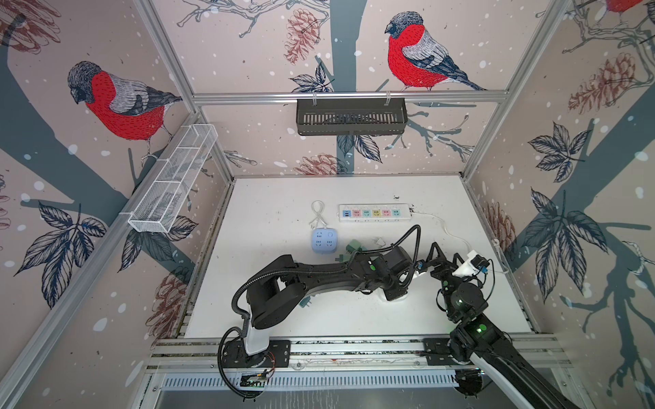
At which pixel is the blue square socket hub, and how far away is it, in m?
(324, 240), 0.975 m
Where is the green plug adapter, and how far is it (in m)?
(354, 244), 0.979 m
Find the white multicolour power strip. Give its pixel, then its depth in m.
(347, 212), 1.063 m
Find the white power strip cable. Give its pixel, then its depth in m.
(451, 236), 1.010 m
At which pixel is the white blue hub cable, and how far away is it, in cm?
(317, 206), 111.3 cm
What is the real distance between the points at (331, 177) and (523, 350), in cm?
98.2
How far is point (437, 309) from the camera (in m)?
0.729
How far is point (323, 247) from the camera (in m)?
0.971
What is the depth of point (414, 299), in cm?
85.0
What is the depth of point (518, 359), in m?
0.557
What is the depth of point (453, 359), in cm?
72.8
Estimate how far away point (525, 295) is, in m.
0.893
